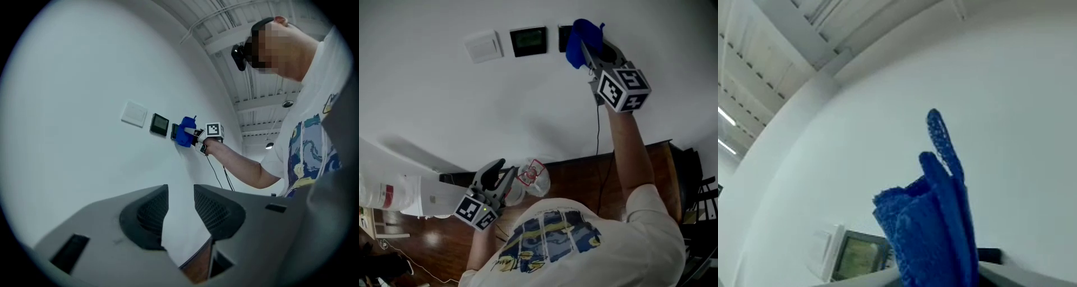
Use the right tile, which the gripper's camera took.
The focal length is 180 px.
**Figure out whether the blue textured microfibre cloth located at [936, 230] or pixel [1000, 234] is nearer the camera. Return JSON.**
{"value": "blue textured microfibre cloth located at [936, 230]"}

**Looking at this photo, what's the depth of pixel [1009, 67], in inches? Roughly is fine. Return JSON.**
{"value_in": 11}

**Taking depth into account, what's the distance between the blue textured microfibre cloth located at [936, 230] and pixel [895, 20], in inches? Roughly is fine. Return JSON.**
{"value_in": 75}

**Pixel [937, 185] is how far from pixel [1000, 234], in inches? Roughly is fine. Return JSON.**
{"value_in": 4}

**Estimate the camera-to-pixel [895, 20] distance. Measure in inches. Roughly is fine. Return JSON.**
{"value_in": 62}

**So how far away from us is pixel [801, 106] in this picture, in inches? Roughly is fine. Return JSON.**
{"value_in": 61}

